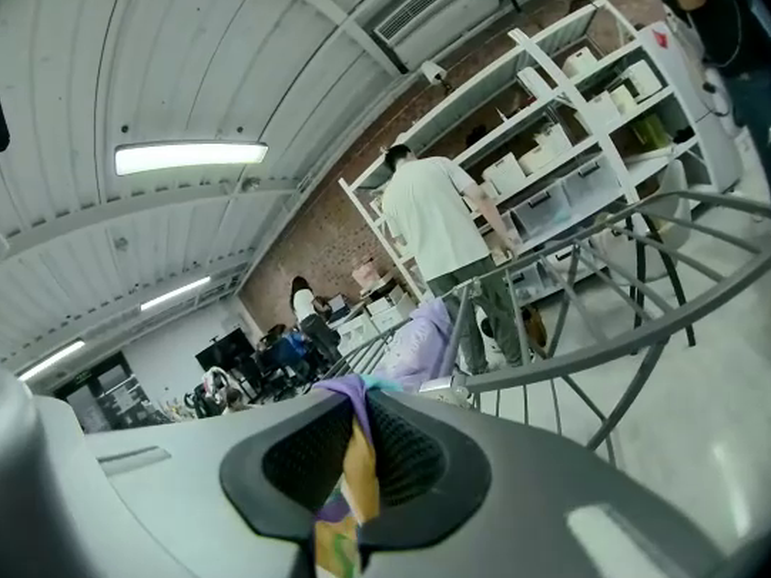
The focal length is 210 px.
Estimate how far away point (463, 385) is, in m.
0.271
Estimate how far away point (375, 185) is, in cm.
230.4
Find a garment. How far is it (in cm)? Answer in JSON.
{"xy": [495, 312], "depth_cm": 62.0}
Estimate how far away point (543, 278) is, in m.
1.381
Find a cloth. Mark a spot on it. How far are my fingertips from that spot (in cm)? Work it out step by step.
Where the fingertips would meet: at (347, 384), depth ≈ 10.7 cm
Cloth: at (425, 211), depth ≈ 102.1 cm
Ahead = object depth - fingertip depth = 102.1 - 10.7 = 91.4 cm
Right of the fingertips ≈ 32.8 cm
Down from the fingertips ≈ -41.1 cm
Distance = √(ahead² + right² + down²) = √(91.4² + 32.8² + (-41.1)²) = 105.4 cm
